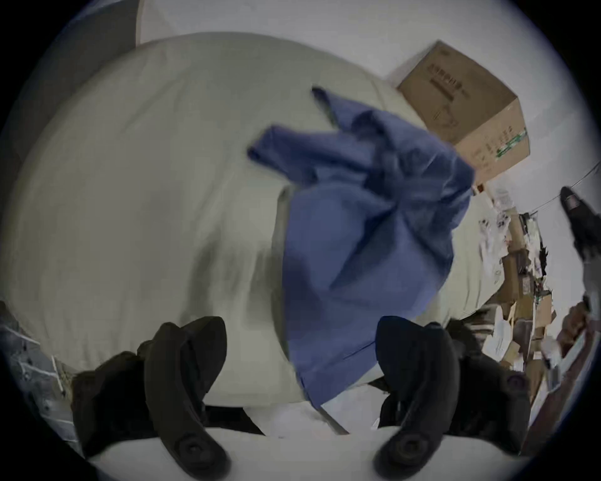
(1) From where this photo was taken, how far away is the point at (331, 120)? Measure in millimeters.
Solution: 226 millimeters
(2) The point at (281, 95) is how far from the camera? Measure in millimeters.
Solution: 213 millimeters
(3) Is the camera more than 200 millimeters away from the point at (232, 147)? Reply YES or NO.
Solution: NO
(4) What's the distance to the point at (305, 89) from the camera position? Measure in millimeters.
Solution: 243 millimeters
